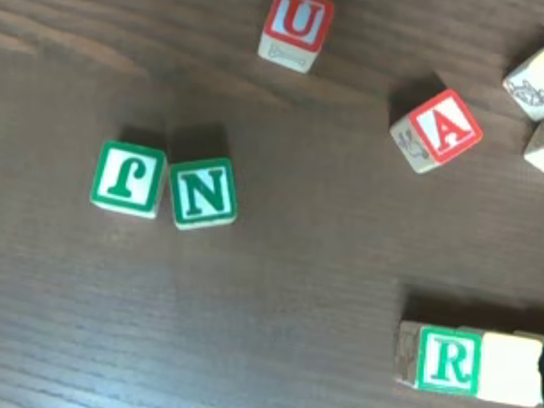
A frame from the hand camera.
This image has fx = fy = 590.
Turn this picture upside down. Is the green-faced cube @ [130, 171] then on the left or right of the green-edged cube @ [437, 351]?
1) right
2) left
1
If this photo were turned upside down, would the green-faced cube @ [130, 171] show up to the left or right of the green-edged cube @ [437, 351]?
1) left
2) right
2
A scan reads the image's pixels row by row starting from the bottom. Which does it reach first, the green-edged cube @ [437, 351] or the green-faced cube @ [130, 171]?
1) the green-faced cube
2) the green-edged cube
2
